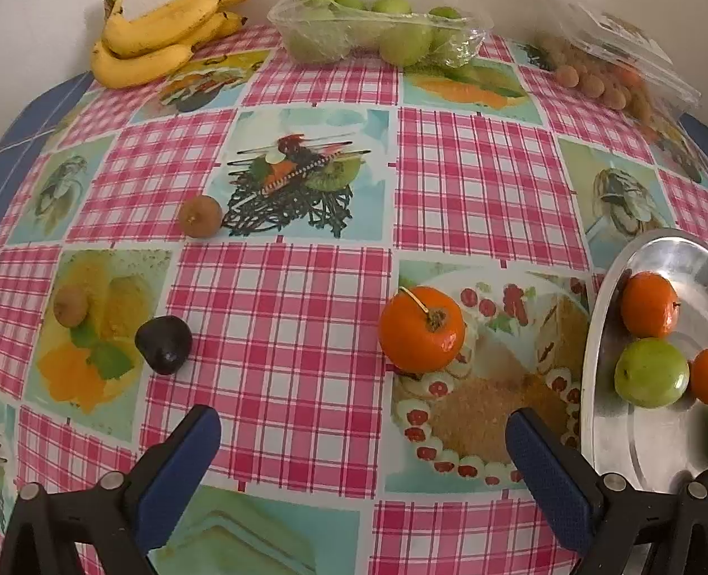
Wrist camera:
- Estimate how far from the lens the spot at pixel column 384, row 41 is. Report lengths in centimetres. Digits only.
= 22.5
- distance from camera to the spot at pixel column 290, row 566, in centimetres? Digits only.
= 11.5
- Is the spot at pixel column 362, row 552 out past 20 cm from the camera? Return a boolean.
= false
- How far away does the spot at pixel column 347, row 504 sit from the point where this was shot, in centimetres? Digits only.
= 12.9
